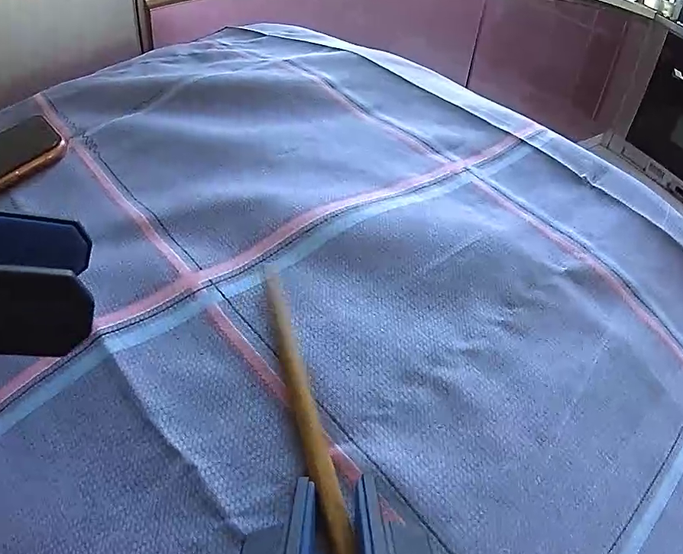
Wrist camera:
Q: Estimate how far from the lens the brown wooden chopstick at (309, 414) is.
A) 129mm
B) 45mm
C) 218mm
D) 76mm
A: A)
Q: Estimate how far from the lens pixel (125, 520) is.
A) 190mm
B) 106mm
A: B)
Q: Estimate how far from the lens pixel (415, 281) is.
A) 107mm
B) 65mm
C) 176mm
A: C)
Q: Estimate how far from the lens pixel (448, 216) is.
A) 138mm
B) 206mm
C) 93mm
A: B)
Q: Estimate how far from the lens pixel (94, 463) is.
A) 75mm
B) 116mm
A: B)
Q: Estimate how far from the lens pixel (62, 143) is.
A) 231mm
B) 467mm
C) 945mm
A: A)
